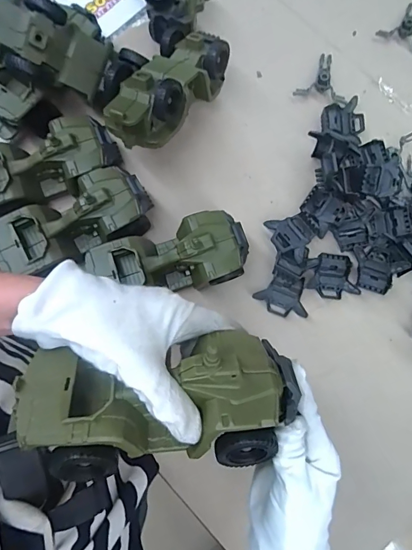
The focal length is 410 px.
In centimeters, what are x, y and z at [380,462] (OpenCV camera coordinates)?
(20.8, 22.2, 48.7)

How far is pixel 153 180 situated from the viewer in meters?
0.549

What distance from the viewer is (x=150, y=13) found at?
53.7 cm

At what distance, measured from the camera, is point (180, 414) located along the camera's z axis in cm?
26.6

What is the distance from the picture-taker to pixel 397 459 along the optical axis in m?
0.483

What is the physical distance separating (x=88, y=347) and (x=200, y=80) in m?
0.376

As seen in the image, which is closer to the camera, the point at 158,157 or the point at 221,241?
the point at 221,241

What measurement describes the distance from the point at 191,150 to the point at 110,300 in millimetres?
346

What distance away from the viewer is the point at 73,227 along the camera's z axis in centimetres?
49.2

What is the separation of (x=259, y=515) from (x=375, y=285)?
0.990ft

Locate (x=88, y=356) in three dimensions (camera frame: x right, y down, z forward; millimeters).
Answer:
(-76, 53, 270)

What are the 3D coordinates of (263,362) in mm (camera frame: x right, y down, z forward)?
(42, 63, 298)

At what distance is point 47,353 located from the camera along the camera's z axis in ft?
0.960

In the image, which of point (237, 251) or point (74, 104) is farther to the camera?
point (74, 104)

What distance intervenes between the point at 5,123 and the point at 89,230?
176mm

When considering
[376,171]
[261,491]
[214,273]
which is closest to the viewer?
[261,491]

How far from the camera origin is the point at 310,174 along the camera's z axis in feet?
1.773

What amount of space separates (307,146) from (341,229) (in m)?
0.124

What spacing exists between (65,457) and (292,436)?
0.509 ft

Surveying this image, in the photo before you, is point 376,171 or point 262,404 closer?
point 262,404

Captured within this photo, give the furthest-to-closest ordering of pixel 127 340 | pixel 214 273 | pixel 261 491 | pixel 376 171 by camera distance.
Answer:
pixel 376 171
pixel 214 273
pixel 261 491
pixel 127 340

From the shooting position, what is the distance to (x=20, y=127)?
0.543 m

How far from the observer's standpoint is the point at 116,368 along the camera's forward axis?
26.4 centimetres
